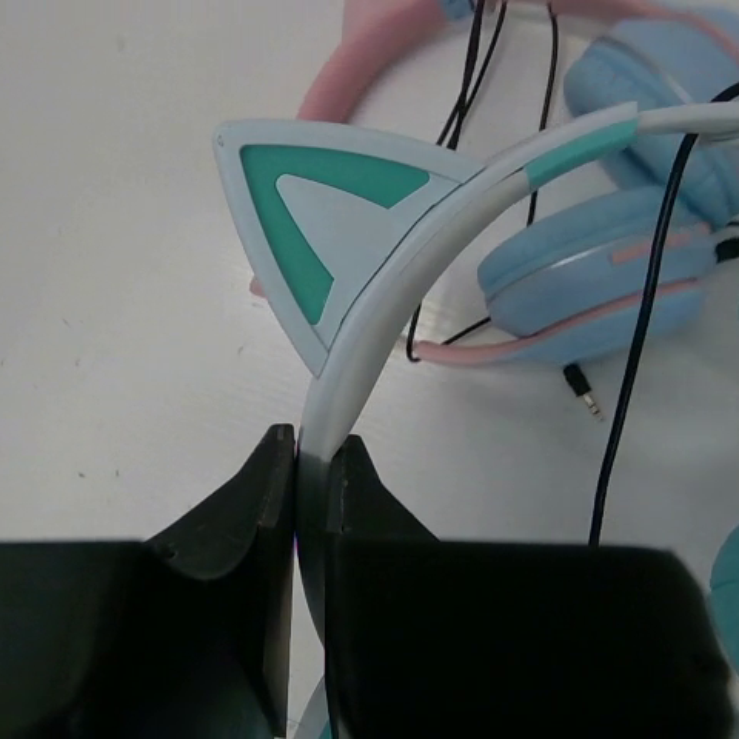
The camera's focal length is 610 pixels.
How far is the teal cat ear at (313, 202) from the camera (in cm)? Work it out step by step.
Physical size ~ 4.0 cm
Edges: (219, 128), (385, 260)
Size in pixels = sqrt((385 - 219)**2 + (260 - 128)**2) = 212 px
Depth = focal length * physical size / size in pixels = 610 * 4.0 / 212 = 11.5 cm
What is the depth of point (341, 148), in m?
0.113
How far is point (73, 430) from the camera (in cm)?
36.9
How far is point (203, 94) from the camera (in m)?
0.337
